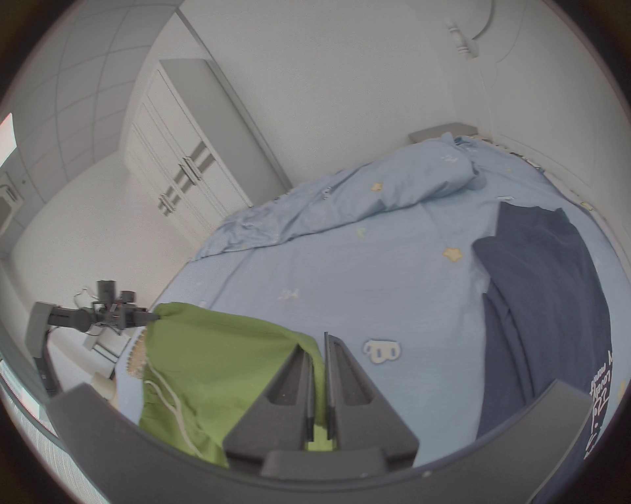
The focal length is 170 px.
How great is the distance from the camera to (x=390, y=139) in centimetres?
106.9

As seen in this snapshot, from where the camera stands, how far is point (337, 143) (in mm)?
1229

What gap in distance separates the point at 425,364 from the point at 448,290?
0.364ft

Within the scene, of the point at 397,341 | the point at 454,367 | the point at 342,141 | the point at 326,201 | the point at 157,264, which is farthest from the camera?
the point at 157,264

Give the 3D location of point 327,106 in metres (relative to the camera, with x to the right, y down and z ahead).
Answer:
(0.097, -1.107, 1.043)

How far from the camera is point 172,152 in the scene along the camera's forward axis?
1071mm

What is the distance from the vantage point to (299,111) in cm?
111.7

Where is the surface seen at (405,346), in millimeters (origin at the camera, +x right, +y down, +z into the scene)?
(117, 122, 186)

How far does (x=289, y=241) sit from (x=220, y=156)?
101.2 centimetres

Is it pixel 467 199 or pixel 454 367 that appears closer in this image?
pixel 454 367

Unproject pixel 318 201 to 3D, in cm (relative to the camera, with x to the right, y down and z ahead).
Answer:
(1.2, -16.9, 55.4)

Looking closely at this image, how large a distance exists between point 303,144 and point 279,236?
113.7 centimetres

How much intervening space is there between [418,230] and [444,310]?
190 millimetres

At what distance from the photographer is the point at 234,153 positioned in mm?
1149

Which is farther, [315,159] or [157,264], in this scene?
[157,264]

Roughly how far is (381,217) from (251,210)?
86.4 centimetres

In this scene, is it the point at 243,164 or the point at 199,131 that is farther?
the point at 243,164

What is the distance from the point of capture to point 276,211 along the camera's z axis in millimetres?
693

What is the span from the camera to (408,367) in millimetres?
165

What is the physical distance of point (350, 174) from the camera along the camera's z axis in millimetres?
575

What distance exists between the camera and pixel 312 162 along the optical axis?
140.8 cm

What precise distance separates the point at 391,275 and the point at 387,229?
0.138m

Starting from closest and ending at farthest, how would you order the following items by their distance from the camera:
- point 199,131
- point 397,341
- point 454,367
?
point 454,367, point 397,341, point 199,131
